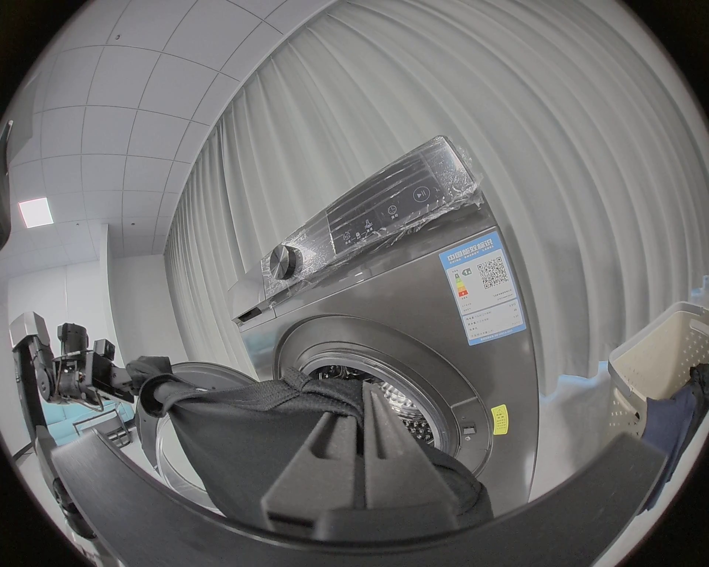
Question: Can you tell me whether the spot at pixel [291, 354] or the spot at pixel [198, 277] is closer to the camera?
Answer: spot at pixel [291, 354]

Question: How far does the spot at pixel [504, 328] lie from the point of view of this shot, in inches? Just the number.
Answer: 6.8

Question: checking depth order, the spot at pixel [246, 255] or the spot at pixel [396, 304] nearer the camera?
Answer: spot at pixel [396, 304]

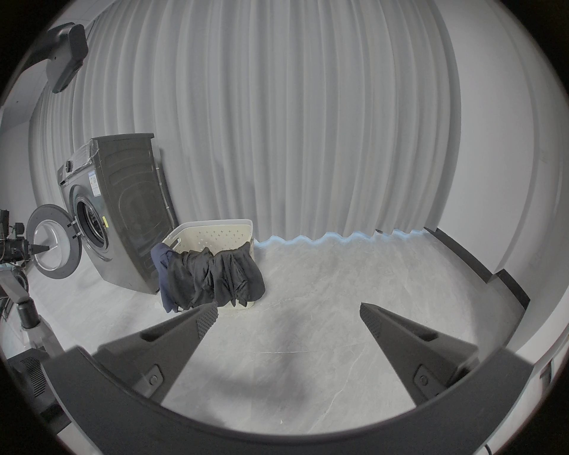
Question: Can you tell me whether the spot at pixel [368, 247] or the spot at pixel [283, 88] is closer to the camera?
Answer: spot at pixel [283, 88]

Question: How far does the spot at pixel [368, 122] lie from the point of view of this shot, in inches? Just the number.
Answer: 29.2

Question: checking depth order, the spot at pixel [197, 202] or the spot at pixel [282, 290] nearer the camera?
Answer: spot at pixel [282, 290]

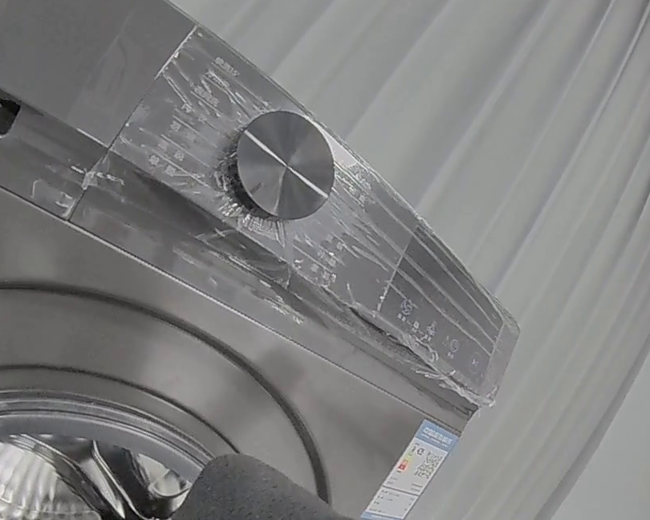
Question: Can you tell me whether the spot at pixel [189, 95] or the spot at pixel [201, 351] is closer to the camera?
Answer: spot at pixel [189, 95]

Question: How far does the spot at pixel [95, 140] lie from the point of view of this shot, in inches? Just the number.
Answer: 7.5

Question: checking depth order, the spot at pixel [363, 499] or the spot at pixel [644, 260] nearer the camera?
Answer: spot at pixel [363, 499]

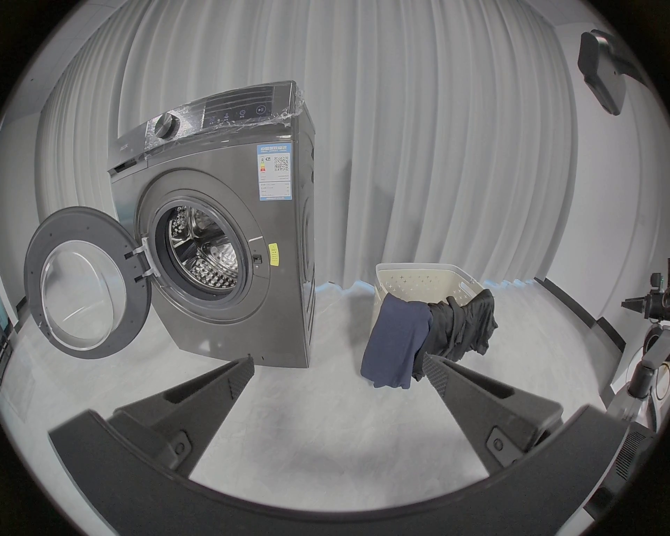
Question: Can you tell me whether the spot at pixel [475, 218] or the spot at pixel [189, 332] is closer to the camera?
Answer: spot at pixel [189, 332]

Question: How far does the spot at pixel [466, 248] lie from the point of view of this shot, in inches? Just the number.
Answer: 39.5

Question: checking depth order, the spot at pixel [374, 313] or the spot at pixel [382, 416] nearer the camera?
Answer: spot at pixel [382, 416]

